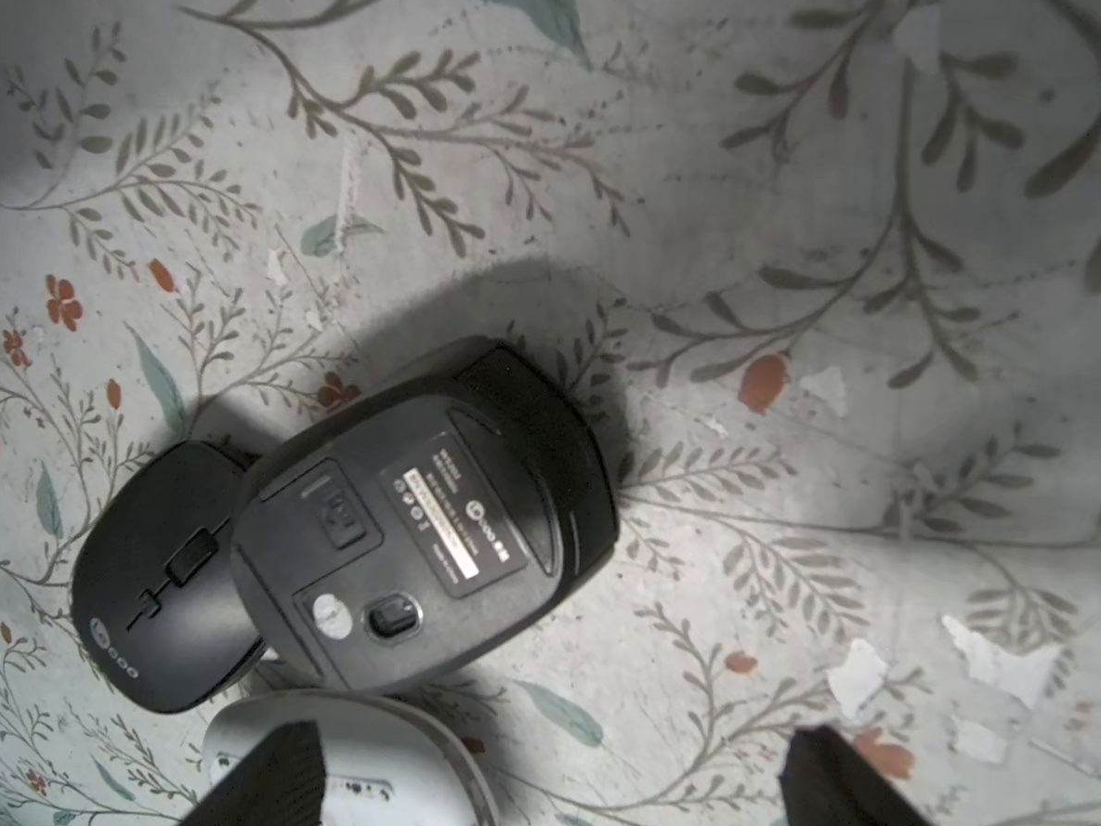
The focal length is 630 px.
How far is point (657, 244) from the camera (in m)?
0.119
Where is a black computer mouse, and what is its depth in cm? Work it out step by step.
Pixel: (162, 620)
Edge pixels: (150, 462), (176, 712)
Span in the image = sqrt((176 - 150)**2 + (712 - 462)**2) = 251 px
Physical span ~ 7.2 cm
Distance from the camera = focal length * physical span / span in the image = 630 * 7.2 / 251 = 18.1 cm
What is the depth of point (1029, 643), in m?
0.115
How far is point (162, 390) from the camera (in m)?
0.188
